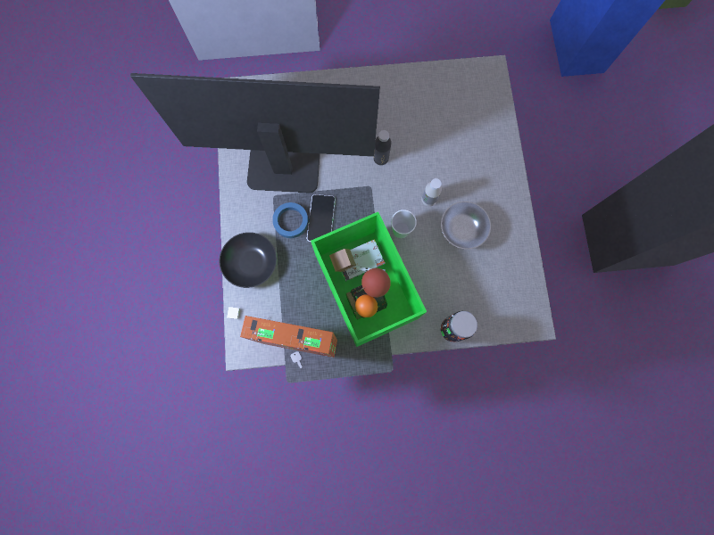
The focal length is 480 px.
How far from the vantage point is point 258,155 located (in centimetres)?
151.9

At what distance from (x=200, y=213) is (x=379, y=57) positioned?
1.142m

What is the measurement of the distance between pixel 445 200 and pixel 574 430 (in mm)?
1182

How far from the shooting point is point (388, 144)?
4.627ft

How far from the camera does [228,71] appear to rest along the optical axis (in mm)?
2333

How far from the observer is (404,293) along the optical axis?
1.423 metres

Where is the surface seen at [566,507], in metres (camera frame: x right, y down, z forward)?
(0.835, 0.959, 1.930)

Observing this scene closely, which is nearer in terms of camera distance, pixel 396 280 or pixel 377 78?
pixel 396 280

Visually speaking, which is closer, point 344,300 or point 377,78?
point 344,300

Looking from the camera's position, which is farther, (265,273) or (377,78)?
(377,78)

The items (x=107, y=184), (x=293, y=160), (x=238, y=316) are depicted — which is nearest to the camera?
(x=238, y=316)

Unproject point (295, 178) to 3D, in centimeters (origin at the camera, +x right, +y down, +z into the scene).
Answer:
(-19.0, -27.6, 150.4)

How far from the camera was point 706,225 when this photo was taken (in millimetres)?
1444

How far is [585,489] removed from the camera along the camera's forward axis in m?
1.945

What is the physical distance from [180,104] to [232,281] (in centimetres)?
49.9

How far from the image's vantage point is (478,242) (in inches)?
56.81

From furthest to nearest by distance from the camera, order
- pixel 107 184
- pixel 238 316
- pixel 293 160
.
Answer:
pixel 107 184 > pixel 293 160 > pixel 238 316

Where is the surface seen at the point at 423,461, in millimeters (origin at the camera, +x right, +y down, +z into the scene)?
(270, 788, 1964)

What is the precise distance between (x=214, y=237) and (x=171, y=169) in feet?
1.277

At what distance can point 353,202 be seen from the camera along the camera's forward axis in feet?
4.916

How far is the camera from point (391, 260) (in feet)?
4.607

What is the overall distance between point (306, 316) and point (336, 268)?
19.2 cm

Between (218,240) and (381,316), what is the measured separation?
3.421 feet
